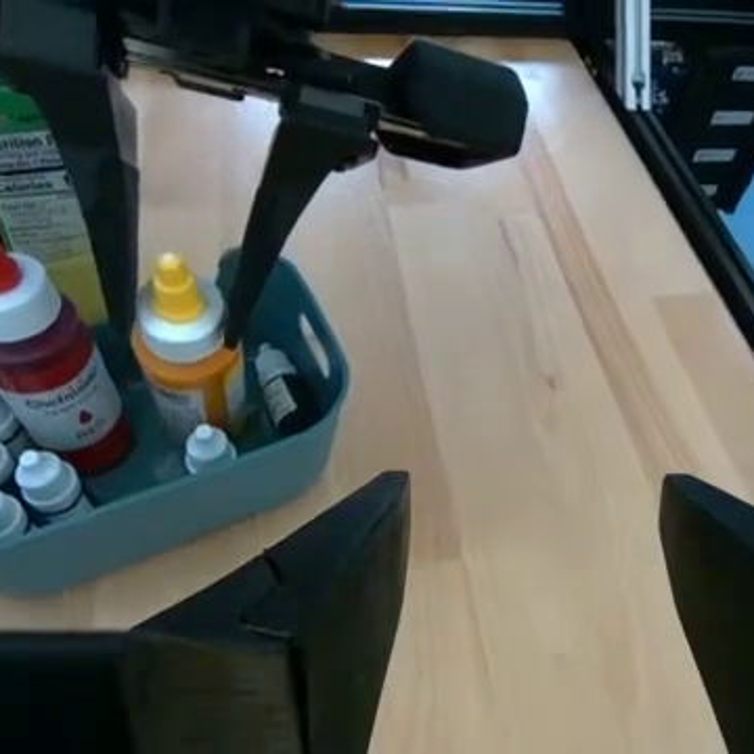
If x runs from the photo's left edge rightward, is the red-capped bottle located at [30, 336]'s x minus the orange bottle located at [193, 367]'s x positive? no
Stitching this image onto the left end of a panorama, would the red-capped bottle located at [30, 336] sit nearer the stitch line than the far edge? no
On which side should I place a label so it sits over the orange bottle located at [193, 367], right or left? left
